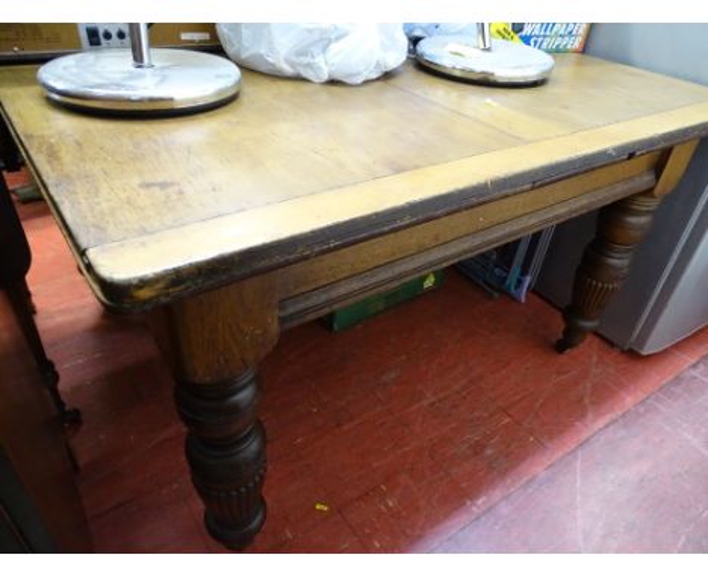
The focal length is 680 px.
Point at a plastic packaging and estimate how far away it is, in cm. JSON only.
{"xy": [316, 49], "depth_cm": 157.6}
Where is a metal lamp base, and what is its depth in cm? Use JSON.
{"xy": [141, 82], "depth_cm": 134.4}
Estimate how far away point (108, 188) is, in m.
1.085
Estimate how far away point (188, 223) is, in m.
1.024
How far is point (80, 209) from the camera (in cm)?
102.8
